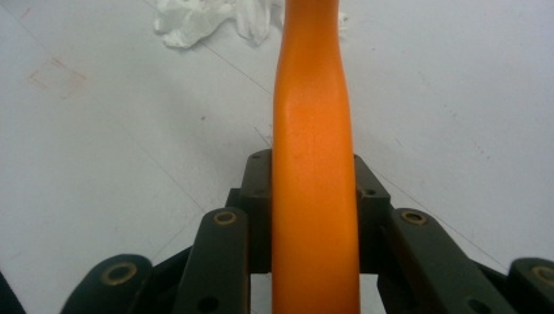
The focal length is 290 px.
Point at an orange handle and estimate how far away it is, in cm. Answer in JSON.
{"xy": [314, 267], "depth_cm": 6.9}
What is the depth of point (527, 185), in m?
0.17
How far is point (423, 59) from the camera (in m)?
0.22
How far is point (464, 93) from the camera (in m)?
0.20
